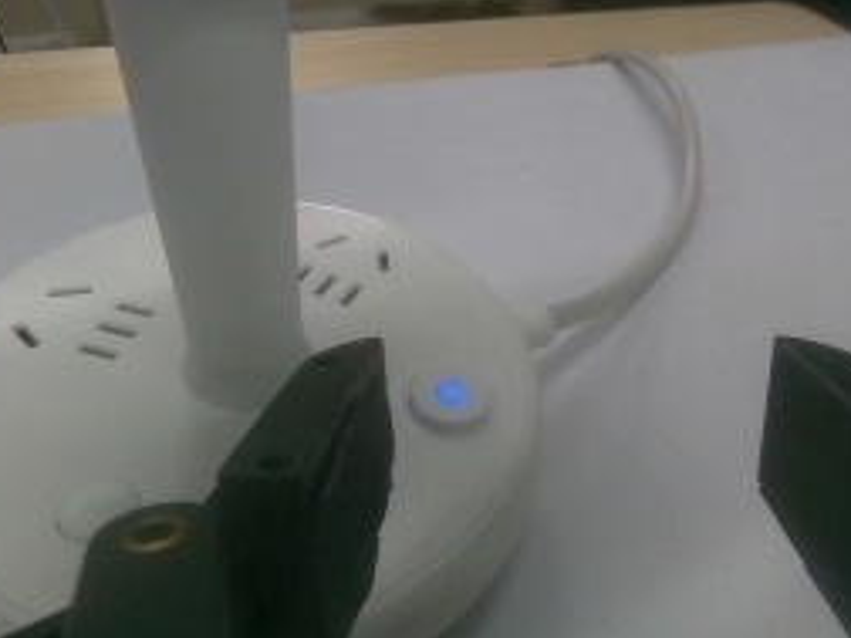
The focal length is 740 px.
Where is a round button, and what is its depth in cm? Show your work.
Pixel: (450, 393)
Endpoints: (410, 398), (491, 398)
Apparent span = 491 − 410 = 81 px
Real span ≈ 1.6 cm
Distance = focal length × real span ÷ apparent span = 740 × 1.6 ÷ 81 = 14.6 cm
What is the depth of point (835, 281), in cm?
24.7
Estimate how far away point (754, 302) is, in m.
0.231
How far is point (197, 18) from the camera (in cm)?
8.9
